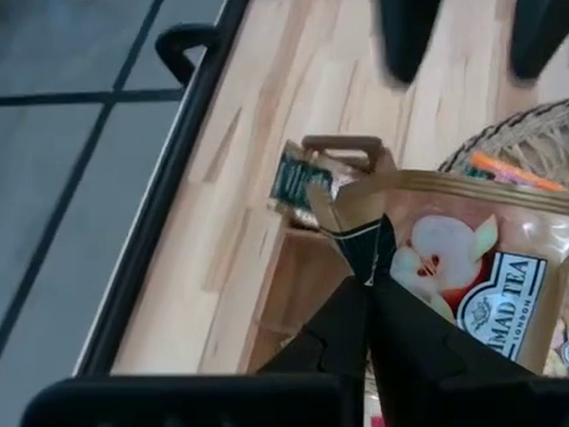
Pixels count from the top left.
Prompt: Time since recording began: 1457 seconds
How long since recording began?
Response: 1457 seconds

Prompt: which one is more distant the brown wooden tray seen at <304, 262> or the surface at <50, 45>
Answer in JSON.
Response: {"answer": "surface at <50, 45>"}

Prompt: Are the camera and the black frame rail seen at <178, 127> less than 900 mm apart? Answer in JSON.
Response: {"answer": true}

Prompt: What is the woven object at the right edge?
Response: It is a basket.

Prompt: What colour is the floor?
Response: The floor is grey.

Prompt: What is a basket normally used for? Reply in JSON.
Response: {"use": "holding or carrying things"}

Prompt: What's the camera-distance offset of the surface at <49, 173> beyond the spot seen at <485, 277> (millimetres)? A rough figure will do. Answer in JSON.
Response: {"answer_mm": 1904}

